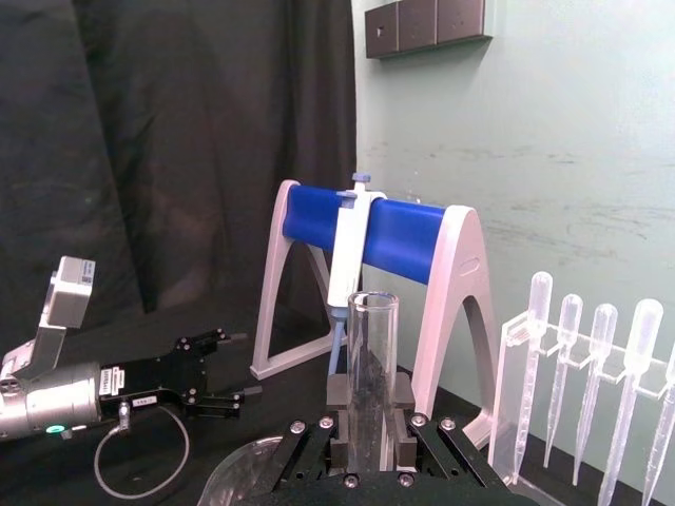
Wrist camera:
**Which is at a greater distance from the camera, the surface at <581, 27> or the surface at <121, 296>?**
The surface at <121, 296> is more distant.

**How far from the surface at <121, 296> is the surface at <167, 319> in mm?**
Around 96 mm, point to point.

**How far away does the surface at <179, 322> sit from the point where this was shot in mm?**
It's 783 mm away.

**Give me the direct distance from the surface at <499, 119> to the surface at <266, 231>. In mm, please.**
It's about 515 mm.

